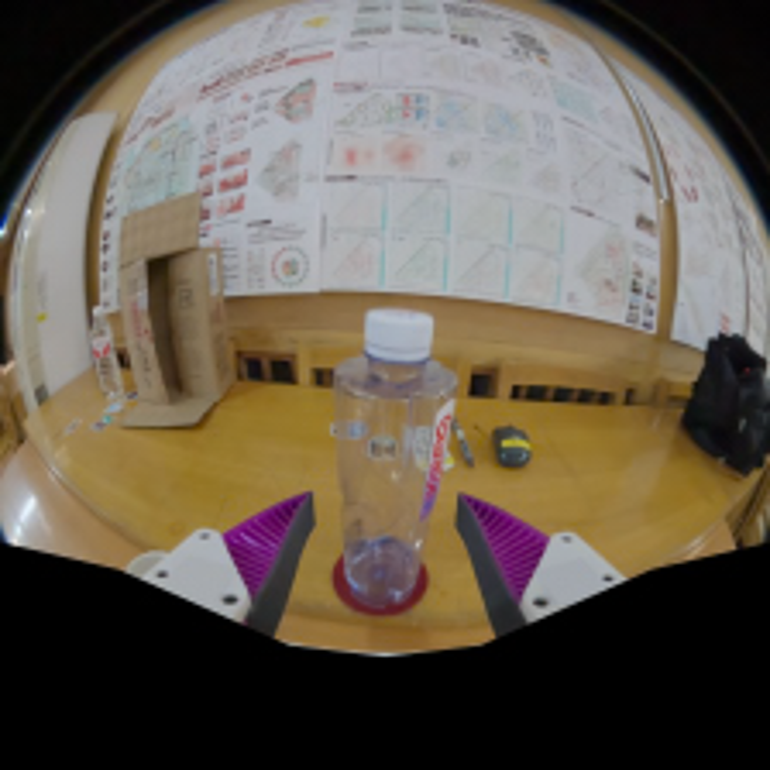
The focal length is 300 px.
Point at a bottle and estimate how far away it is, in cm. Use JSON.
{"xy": [393, 403], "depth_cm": 13.0}
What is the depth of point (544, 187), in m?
0.45
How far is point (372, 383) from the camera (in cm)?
13.7
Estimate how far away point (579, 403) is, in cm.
63.2
